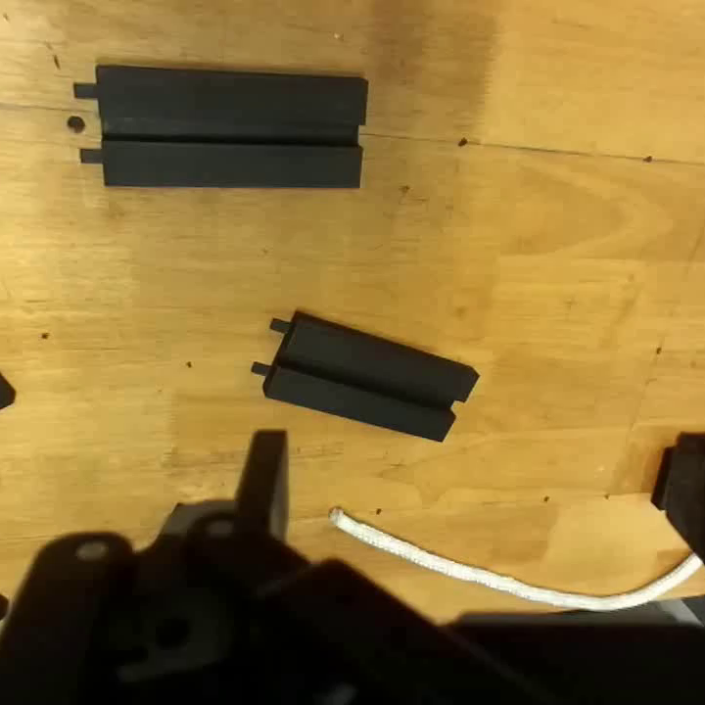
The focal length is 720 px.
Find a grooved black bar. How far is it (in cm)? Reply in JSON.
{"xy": [141, 163], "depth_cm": 41.4}
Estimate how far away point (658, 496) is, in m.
0.662
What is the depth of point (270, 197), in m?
0.451
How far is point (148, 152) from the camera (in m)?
0.412
